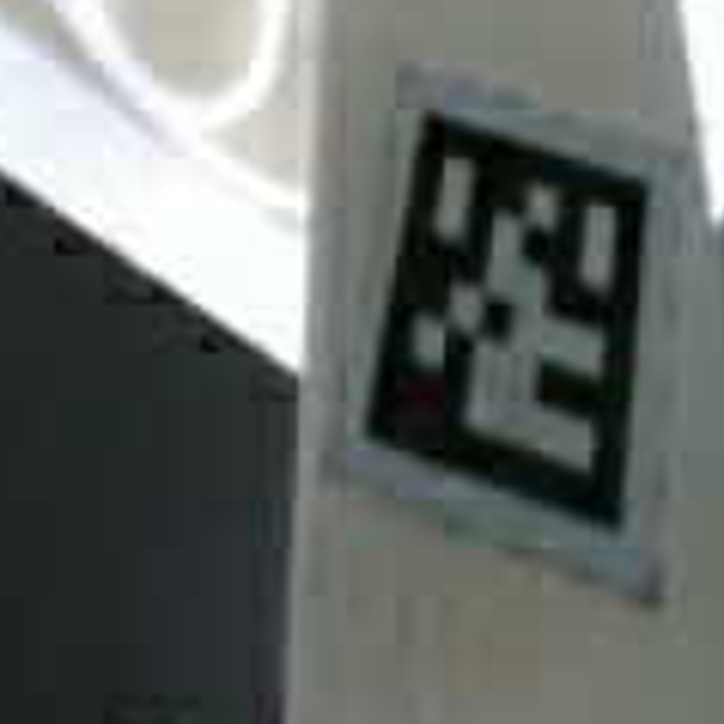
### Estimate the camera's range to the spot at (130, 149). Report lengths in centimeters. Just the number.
16.2

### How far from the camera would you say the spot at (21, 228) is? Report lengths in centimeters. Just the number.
22.5

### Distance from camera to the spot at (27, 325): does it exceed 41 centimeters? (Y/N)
N

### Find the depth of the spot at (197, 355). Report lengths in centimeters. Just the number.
23.4

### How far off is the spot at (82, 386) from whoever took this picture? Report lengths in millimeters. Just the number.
248

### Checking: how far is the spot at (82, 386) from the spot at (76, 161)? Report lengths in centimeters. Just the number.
8.7

